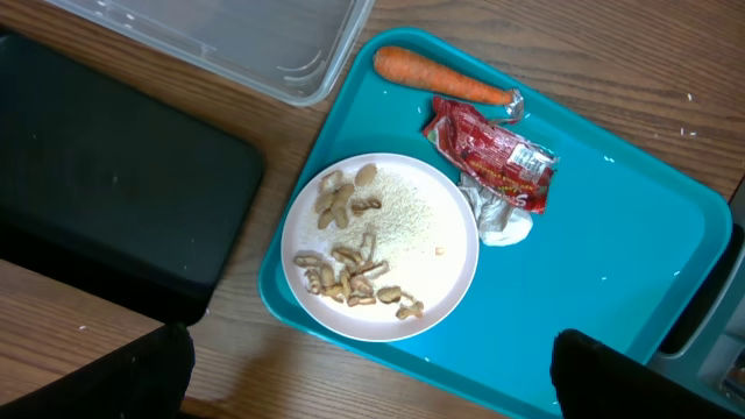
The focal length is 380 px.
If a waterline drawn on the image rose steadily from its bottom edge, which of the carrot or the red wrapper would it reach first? the red wrapper
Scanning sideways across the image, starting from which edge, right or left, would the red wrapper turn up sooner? right
